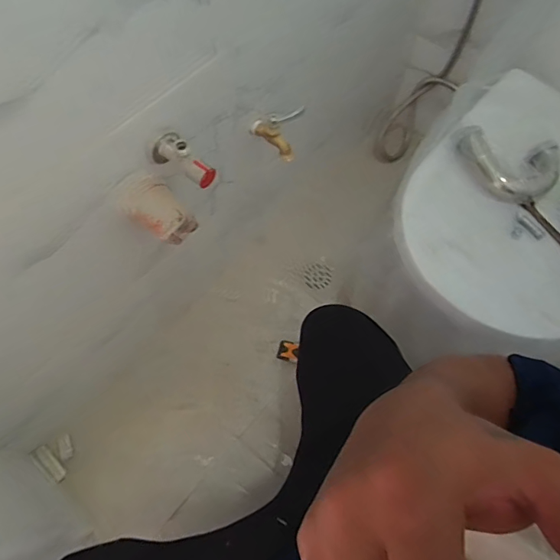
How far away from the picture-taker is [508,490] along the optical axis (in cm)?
16.8

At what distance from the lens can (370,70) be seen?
3.799ft

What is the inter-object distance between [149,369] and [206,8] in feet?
2.126

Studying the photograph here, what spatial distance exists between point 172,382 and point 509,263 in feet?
2.113

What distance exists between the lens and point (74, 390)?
2.674 ft

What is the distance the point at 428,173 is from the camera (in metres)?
0.647

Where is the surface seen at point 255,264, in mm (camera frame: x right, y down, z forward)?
(-56, -36, 1020)

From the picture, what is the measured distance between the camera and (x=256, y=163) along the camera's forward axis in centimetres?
109.5

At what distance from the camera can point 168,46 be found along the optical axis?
1.608ft

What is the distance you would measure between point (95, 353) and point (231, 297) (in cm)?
29.5

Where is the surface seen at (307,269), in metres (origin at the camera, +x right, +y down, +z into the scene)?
(0.065, -0.024, 1.051)

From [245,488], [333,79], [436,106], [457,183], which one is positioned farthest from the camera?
[333,79]

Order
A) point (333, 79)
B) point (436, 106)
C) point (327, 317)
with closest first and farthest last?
point (327, 317), point (436, 106), point (333, 79)

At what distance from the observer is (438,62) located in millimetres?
1037

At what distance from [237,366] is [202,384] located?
8.2cm

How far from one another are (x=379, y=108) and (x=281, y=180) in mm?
328

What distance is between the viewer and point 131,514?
0.814 metres

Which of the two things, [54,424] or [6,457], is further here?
[54,424]

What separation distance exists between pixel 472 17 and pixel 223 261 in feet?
2.341

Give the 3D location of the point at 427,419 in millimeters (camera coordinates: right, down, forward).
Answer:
(63, 60, 194)

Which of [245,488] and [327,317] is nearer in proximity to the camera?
[327,317]

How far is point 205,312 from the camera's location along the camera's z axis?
3.165ft
